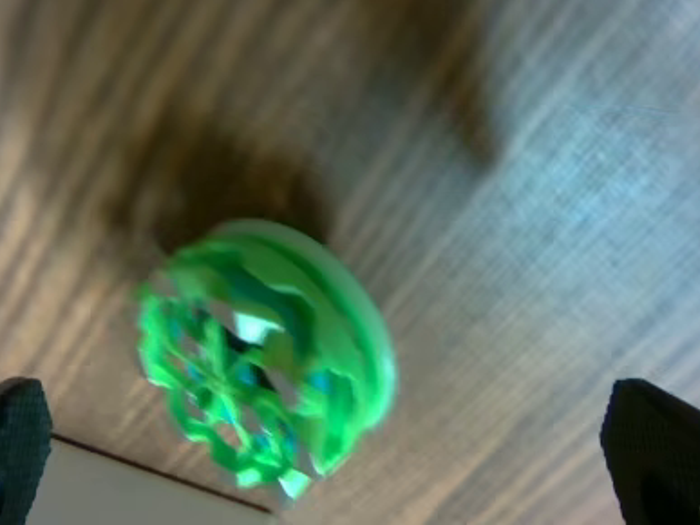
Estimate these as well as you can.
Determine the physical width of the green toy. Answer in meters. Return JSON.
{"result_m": 0.047}
